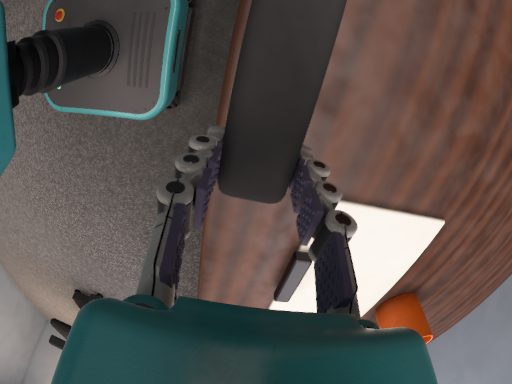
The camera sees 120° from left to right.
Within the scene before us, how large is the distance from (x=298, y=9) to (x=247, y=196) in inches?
4.19

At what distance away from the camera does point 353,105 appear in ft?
0.68

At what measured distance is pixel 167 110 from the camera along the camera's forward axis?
3.086 feet

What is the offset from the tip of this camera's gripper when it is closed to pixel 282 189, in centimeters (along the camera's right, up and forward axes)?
(1.4, -1.6, -0.4)

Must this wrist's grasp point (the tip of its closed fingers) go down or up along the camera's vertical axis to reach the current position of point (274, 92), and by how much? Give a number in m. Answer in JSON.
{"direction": "up", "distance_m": 0.030}

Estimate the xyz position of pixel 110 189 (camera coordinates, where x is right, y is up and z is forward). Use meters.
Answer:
(-0.797, 0.014, 1.181)

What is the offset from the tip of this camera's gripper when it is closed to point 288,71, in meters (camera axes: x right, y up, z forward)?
(0.014, 0.039, -0.044)

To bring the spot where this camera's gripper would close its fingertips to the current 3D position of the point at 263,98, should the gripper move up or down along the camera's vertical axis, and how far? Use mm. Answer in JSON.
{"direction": "up", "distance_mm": 28}

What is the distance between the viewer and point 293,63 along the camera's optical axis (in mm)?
102

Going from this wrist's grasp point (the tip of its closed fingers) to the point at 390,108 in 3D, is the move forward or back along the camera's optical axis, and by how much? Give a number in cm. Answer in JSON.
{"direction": "forward", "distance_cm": 5.7}

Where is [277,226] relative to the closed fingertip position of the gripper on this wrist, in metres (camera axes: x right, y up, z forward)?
(0.025, -0.059, 0.147)

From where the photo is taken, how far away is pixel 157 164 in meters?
1.09

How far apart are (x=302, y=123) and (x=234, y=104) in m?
0.04

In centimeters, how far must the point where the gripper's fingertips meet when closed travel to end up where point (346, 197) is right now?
15.9

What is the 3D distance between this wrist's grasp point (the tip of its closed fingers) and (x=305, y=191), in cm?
3.8

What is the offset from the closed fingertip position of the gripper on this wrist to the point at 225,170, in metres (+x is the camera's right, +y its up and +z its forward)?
(-0.019, -0.005, -0.010)

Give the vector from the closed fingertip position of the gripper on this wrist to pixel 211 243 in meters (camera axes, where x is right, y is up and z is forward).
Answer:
(-0.060, -0.086, 0.167)

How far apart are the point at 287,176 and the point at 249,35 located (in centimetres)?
7.9

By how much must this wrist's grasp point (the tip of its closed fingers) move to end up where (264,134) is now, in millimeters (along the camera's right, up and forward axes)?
(3, 12, -25)

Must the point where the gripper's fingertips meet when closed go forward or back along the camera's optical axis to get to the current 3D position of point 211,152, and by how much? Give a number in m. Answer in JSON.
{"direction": "back", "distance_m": 0.026}
